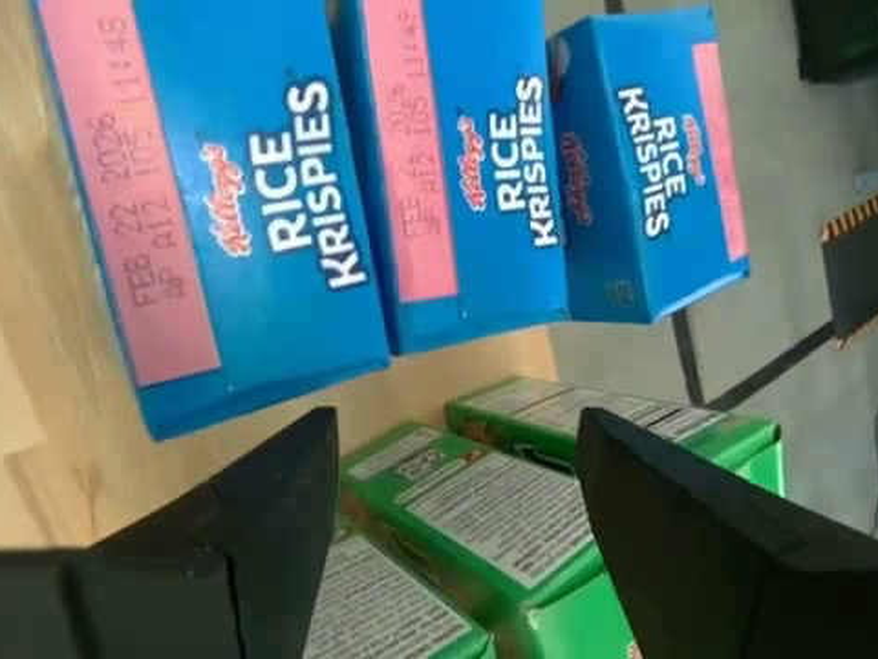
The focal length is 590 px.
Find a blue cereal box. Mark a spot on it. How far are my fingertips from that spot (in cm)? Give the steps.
Where the fingertips would meet: pixel (462, 434), depth ≈ 10.9 cm
Blue cereal box: pixel (198, 94), depth ≈ 8.8 cm
Forward = object depth - fingertip depth = 8.8 - 10.9 = -2.1 cm
Right of the fingertips ≈ -4.1 cm
Down from the fingertips ≈ -5.4 cm
Straight-line distance = √(forward² + right² + down²) = √((-2.1)² + (-4.1)² + (-5.4)²) = 7.1 cm
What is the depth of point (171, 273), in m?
0.087
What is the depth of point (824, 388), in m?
2.262
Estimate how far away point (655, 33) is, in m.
0.137
